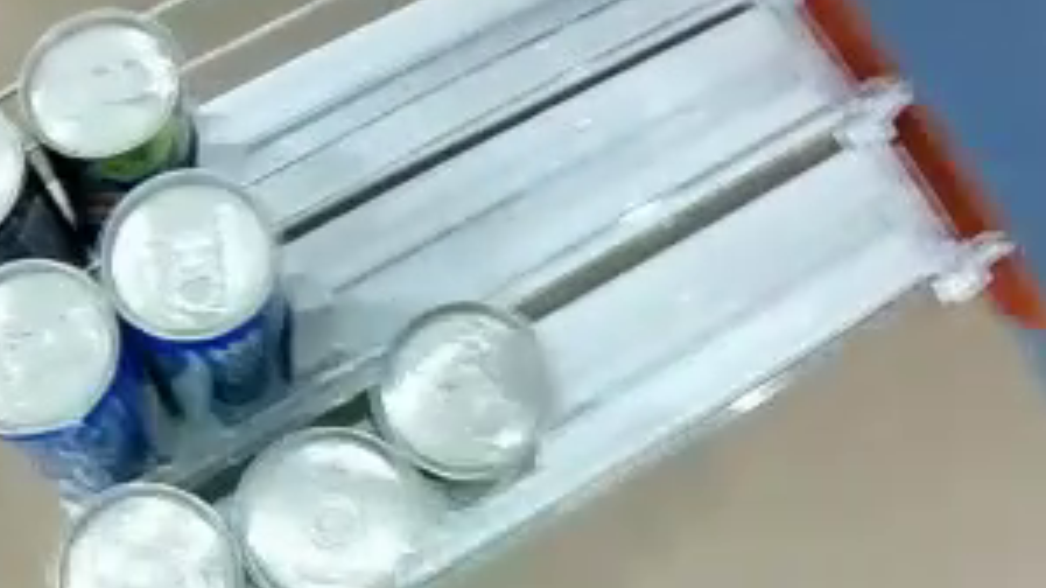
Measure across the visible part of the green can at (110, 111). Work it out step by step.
Physical size ≈ 5.0 cm
Edge pixels: (43, 148), (181, 74)
Size in the image = √((181 - 43)² + (148 - 74)²) = 157 px
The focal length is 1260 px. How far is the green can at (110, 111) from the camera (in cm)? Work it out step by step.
Distance from the camera = focal length · physical size / size in the image = 1260 · 5.0 / 157 = 40.1 cm
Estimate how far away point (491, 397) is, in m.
0.353
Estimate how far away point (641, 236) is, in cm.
50.9
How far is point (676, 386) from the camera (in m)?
0.494
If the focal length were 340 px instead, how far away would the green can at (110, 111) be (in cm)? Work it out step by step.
Distance from the camera = focal length · physical size / size in the image = 340 · 5.0 / 157 = 10.8 cm
